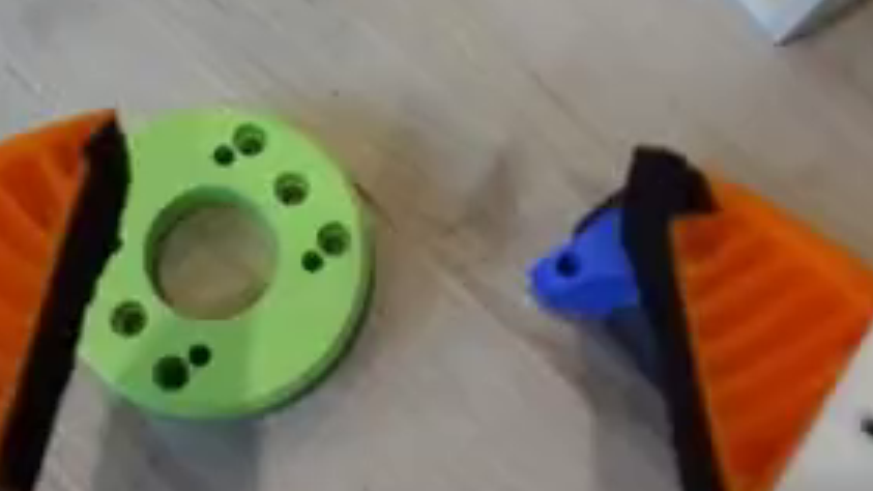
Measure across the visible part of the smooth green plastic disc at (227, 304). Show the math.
Physical span ~ 8.5 cm
Opposite edges: (201, 416), (271, 119)
Span in pixels = sqrt((271 - 201)**2 + (416 - 119)**2) = 305 px
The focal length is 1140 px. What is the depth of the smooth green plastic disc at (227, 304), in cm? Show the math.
Distance = focal length * physical span / span in pixels = 1140 * 8.5 / 305 = 31.8 cm
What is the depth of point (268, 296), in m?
0.313
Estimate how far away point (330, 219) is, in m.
0.321
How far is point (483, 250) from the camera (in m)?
0.340
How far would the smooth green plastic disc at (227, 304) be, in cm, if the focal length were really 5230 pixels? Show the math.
Distance = focal length * physical span / span in pixels = 5230 * 8.5 / 305 = 145.8 cm
